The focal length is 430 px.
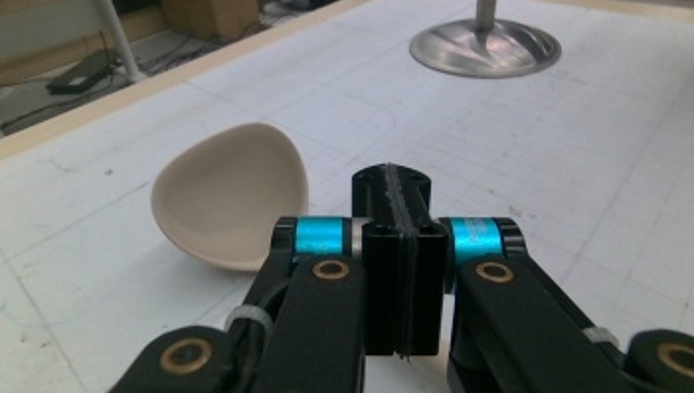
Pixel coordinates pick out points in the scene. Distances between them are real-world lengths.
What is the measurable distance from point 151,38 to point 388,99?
2.454 metres

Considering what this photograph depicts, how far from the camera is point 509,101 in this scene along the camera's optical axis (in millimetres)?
352

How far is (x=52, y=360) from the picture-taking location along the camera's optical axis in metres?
0.197

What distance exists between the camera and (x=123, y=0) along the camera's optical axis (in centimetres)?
223.1

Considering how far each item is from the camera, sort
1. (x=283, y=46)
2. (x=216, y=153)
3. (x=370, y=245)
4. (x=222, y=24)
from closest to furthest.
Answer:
(x=370, y=245) → (x=216, y=153) → (x=283, y=46) → (x=222, y=24)

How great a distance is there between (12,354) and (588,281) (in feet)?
0.910

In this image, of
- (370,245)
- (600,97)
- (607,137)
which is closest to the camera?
(370,245)

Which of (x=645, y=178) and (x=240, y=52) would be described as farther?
(x=240, y=52)

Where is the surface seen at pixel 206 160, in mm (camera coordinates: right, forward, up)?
(-75, 227, 19)

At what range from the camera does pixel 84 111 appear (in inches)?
15.93

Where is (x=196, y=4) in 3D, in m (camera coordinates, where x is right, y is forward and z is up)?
(-0.770, 2.144, 0.985)

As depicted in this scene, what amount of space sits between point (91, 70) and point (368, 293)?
231.2 centimetres

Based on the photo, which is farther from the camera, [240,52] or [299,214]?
[240,52]

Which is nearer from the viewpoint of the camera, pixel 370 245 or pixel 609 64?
pixel 370 245

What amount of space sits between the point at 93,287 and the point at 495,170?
0.248 meters

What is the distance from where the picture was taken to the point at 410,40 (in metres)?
0.468

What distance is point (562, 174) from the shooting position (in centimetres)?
27.3

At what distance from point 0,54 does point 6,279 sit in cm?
184.1

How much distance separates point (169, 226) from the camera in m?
0.210

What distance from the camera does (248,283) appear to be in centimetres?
22.5

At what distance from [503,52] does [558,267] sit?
10.47 inches

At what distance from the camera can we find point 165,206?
21.2cm

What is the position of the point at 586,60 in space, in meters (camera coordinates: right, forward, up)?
(0.227, 0.400, 0.129)
